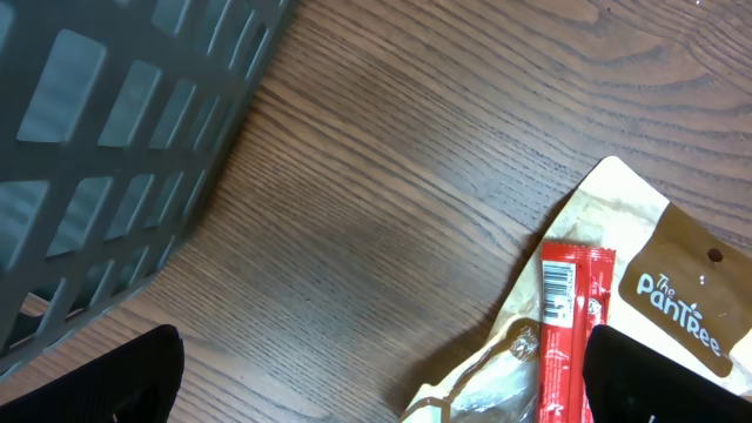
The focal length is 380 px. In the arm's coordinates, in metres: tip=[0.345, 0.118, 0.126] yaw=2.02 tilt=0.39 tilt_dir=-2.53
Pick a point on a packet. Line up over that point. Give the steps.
Packet: pixel (679, 303)
Spot straight below the gripper: (391, 254)
Offset right in the image ≈ 0.152 m
Offset up in the image ≈ -0.019 m
Image right, in the arm's axes = (cos(yaw), sin(yaw)) = (cos(2.02), sin(2.02)) = (-0.434, 0.901)
Image up, in the arm's axes = (-sin(yaw), cos(yaw)) = (-0.901, -0.434)
Move = offset right · image right + offset up · image up = 0.152 · (-0.434, 0.901) + (-0.019) · (-0.901, -0.434) = (-0.049, 0.145) m
Goal = tip + move = (0.345, 0.118) + (-0.049, 0.145) = (0.296, 0.263) m
Length of the move = √((-0.049)² + 0.145²) = 0.153 m
Already lined up (within 0.02 m)? 0.153 ≥ 0.02, so no
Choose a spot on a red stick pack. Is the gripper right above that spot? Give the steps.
Red stick pack: pixel (578, 266)
Spot straight below the gripper: (391, 254)
Offset right in the image ≈ 0.097 m
Offset up in the image ≈ 0.001 m
Image right, in the arm's axes = (cos(yaw), sin(yaw)) = (cos(2.02), sin(2.02)) = (-0.434, 0.901)
Image up, in the arm's axes = (-sin(yaw), cos(yaw)) = (-0.901, -0.434)
Move = offset right · image right + offset up · image up = 0.097 · (-0.434, 0.901) + 0.001 · (-0.901, -0.434) = (-0.043, 0.087) m
Goal = tip + move = (0.345, 0.118) + (-0.043, 0.087) = (0.302, 0.205) m
Length of the move = √((-0.043)² + 0.087²) = 0.097 m
Lined up (within 0.02 m)? 0.097 ≥ 0.02, so no
